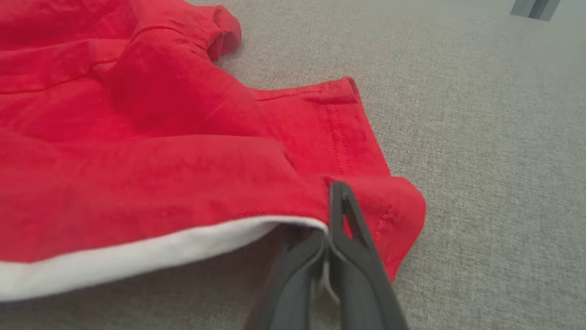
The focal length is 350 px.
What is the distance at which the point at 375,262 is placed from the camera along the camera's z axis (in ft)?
0.240

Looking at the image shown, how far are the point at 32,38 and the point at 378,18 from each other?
231 mm

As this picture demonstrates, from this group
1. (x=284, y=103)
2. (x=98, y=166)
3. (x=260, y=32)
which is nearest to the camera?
(x=98, y=166)

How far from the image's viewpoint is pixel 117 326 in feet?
0.418

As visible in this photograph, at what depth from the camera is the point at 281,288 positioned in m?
0.068

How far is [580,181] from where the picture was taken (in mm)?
160

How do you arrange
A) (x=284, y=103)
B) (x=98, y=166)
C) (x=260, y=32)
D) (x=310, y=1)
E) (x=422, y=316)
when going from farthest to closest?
(x=310, y=1), (x=260, y=32), (x=284, y=103), (x=98, y=166), (x=422, y=316)

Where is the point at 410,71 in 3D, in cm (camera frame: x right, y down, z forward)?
(7.6, -6.0, 22.1)

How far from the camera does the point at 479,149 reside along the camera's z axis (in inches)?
6.82

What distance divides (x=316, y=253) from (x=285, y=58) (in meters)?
0.173

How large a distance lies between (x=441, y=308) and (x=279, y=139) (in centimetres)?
9.5

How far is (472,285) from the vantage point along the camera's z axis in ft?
0.422

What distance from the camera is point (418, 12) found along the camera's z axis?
0.291 metres

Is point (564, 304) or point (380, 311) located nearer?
point (380, 311)

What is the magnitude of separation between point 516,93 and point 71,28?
0.268 m

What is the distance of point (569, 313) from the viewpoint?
0.122 metres

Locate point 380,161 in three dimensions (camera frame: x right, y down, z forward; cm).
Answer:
(4.0, -0.2, 15.7)

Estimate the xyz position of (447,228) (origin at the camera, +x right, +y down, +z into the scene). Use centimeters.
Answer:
(6.5, 2.7, 14.3)

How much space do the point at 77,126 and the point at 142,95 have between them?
34 mm

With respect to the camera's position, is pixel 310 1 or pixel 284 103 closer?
pixel 284 103

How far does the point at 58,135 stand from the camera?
16.8 cm

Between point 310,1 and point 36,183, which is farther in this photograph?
point 310,1

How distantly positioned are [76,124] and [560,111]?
26.4 cm
